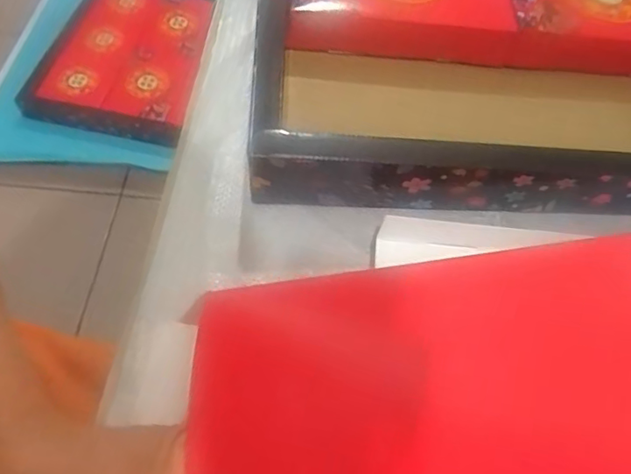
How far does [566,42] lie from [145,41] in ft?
3.597

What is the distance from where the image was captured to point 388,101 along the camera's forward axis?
0.480 m

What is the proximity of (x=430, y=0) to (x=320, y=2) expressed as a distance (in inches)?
3.64

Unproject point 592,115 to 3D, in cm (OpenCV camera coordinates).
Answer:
(25.5, -11.2, 48.8)

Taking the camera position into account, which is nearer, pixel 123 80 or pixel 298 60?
pixel 298 60

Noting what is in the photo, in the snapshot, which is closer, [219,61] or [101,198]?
[219,61]

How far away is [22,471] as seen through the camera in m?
0.203

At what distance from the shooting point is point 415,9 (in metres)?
0.447

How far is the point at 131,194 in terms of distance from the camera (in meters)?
1.160

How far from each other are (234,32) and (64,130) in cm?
84.5

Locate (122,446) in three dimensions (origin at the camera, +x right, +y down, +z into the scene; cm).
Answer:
(-6.5, 7.2, 21.3)

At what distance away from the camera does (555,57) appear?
47.3cm

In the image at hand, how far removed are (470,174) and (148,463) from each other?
0.251m

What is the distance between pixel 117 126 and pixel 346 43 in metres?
0.851

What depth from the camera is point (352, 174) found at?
1.204ft

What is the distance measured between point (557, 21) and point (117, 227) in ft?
3.016

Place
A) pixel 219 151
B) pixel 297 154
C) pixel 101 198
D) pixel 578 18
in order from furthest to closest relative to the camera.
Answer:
1. pixel 101 198
2. pixel 578 18
3. pixel 219 151
4. pixel 297 154

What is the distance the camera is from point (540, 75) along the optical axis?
1.586 feet

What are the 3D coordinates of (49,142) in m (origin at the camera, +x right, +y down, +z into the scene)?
(-0.536, -0.196, 1.211)

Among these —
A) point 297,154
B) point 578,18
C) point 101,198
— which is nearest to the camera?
point 297,154

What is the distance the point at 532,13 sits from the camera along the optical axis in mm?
460

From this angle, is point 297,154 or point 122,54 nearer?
point 297,154

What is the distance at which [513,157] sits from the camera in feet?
1.178
